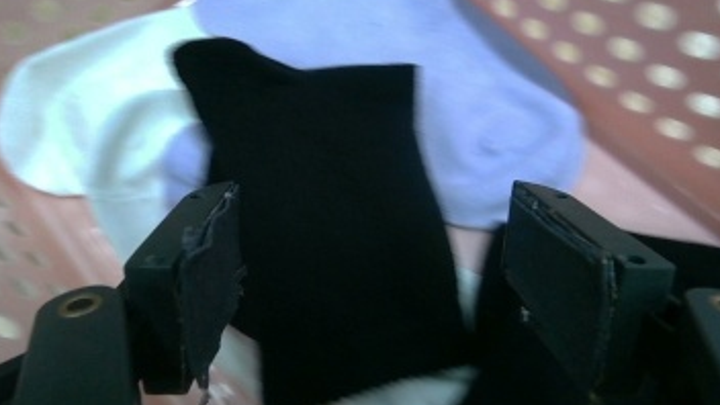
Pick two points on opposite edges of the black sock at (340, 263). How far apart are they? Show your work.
Physical size ~ 12.3 cm
Opposite edges: (295, 70), (369, 384)
Size in the image = sqrt((369 - 295)**2 + (384 - 70)**2) = 323 px
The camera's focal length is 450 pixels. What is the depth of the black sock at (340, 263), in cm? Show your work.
Depth = focal length * physical size / size in the image = 450 * 12.3 / 323 = 17.1 cm
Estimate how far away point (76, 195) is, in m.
0.18
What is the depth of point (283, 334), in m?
0.15
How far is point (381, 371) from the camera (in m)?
0.15
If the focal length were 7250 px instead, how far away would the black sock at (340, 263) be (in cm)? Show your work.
Depth = focal length * physical size / size in the image = 7250 * 12.3 / 323 = 276.1 cm
